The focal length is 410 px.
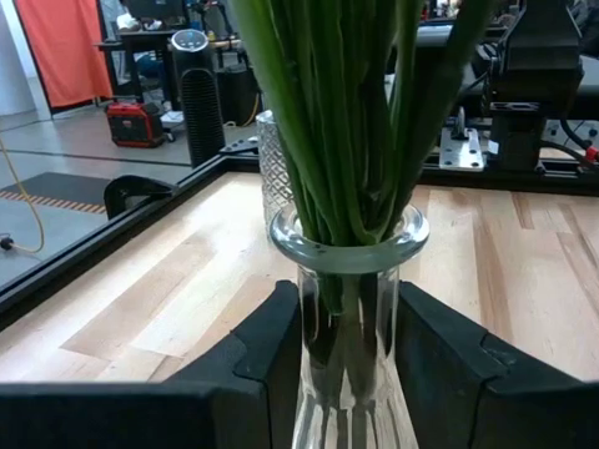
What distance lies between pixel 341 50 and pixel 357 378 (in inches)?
2.83

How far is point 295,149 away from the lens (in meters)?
0.072

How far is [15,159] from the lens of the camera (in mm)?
3665

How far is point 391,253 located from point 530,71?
409 mm

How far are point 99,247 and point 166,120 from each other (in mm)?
3632

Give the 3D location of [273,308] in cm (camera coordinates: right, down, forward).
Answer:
(-0.5, 1.8, 8.7)

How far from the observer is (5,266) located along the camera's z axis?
2.023 meters

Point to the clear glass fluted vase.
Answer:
(347, 311)

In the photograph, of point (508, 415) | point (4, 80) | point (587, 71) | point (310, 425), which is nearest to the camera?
point (508, 415)

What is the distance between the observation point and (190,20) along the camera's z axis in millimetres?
3689

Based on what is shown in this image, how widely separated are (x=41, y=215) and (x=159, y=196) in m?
2.563

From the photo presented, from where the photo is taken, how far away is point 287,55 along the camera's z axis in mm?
65

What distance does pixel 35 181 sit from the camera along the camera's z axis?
310.5 cm

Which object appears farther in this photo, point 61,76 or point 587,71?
point 61,76

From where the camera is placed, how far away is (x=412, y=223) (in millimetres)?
86

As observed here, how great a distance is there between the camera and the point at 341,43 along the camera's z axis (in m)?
0.063

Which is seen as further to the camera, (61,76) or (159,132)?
(61,76)

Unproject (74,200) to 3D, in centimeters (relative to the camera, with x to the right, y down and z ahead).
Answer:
(-150.5, -16.2, 273.2)
